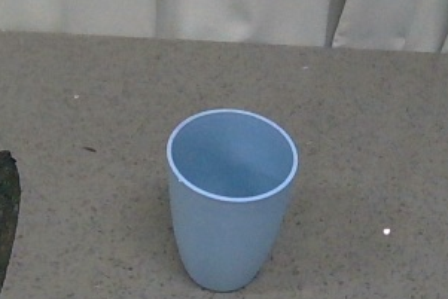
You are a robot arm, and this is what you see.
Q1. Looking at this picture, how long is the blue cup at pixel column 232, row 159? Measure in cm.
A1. Roughly 11.8 cm at its longest.

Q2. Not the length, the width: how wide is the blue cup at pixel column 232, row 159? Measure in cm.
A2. I'd say 7.1 cm.

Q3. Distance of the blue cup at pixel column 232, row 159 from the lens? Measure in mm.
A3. Maybe 410 mm.

